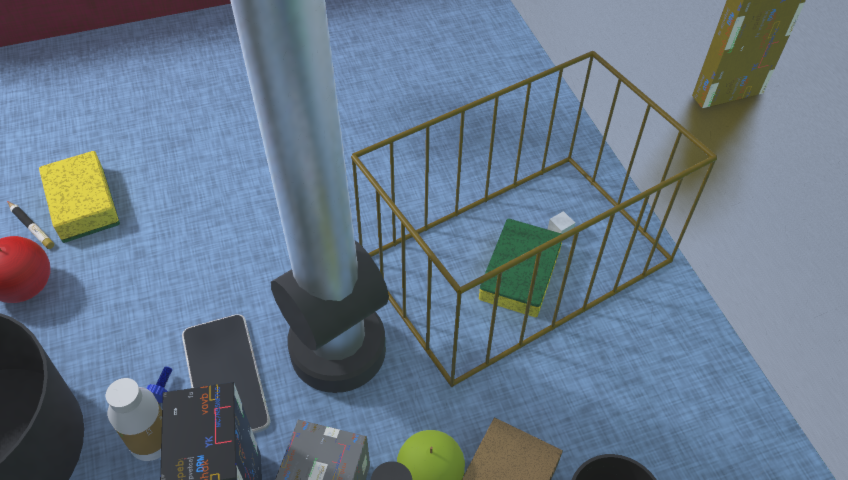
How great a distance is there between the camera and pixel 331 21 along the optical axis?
4.144 feet

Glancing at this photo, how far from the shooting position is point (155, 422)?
0.774 meters

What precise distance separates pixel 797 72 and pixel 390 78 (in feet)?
5.193

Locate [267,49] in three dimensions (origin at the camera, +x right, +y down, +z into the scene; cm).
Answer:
(-10.5, -12.8, 53.5)

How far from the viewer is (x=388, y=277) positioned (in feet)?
3.141

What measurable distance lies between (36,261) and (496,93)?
553mm

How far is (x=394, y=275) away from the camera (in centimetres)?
95.9

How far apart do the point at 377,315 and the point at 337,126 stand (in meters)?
0.318

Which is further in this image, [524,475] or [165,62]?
[165,62]

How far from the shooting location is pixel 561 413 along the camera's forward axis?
850 millimetres

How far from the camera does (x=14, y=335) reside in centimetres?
80.9

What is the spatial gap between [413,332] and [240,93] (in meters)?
0.481

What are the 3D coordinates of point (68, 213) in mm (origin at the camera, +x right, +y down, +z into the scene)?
(-434, -32, 969)

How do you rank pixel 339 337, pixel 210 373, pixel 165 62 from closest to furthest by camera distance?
pixel 339 337 < pixel 210 373 < pixel 165 62

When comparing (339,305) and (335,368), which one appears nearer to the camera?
(339,305)

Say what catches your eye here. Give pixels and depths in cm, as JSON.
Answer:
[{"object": "pen", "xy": [31, 225], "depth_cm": 98.7}]

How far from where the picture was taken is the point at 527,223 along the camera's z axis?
1011mm

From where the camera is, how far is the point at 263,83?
1.841 ft
